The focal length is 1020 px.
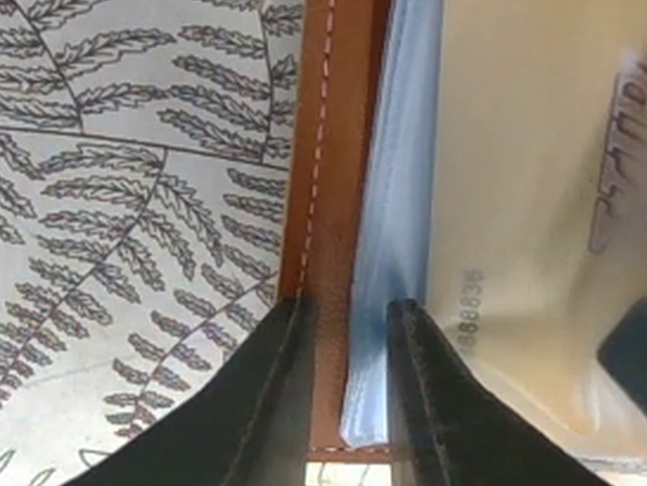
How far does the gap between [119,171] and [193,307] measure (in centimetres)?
2.4

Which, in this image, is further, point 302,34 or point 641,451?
point 641,451

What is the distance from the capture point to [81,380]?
158 mm

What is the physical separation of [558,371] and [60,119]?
0.080 meters

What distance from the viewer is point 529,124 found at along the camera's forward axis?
134 mm

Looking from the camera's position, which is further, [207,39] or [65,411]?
[65,411]

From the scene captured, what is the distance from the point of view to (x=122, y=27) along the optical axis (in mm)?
134

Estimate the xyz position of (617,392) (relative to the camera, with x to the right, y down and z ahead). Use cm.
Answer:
(4.4, 2.2, 15.2)

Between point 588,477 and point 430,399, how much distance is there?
23 millimetres

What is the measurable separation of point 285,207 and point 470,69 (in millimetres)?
34

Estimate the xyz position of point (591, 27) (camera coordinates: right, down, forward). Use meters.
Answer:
(0.034, -0.027, 0.127)

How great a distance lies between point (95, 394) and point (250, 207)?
39 millimetres

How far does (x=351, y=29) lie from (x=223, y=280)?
4.2 cm

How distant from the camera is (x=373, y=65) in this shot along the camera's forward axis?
0.443ft

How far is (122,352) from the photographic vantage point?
156mm

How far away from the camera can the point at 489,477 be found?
0.083m

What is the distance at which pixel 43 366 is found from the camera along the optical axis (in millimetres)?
156

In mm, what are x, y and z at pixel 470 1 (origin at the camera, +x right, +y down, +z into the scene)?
(19, -30, 126)

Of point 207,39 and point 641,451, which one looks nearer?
point 207,39

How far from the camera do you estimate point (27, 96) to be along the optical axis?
137 mm

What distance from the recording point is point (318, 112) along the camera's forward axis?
139 millimetres
